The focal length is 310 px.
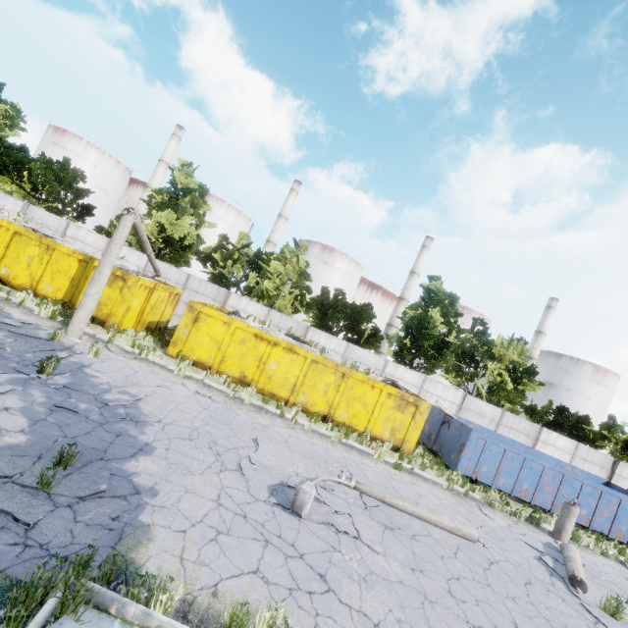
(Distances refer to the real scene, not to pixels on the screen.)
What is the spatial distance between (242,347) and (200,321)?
2.19m

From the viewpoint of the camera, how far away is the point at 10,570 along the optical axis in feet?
10.8

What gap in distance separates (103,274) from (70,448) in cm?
775

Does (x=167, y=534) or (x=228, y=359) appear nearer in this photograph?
(x=167, y=534)

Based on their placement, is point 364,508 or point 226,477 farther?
point 364,508

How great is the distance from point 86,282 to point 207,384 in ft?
23.7

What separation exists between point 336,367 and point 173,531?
32.1 ft

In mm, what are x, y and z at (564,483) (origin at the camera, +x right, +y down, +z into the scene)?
(11596, 7829, 14523)

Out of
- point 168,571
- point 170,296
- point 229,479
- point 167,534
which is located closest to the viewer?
point 168,571

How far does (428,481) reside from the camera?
12055 millimetres

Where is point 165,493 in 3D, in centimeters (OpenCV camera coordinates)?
(-254, 307, 538)

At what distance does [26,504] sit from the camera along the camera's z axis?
406cm

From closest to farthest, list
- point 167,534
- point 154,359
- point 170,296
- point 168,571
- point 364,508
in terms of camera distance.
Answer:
point 168,571 < point 167,534 < point 364,508 < point 154,359 < point 170,296

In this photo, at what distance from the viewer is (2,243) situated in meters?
13.5

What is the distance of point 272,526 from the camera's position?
18.7 feet

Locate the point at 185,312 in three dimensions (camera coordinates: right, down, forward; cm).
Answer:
(-560, -6, 1374)

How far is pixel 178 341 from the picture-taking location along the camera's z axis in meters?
13.7

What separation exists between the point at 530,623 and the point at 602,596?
372 centimetres

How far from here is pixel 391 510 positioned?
8312 millimetres

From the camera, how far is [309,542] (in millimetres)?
5715

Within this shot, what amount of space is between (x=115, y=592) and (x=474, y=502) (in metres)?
12.4

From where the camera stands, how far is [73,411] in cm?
655

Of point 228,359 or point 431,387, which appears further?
point 431,387
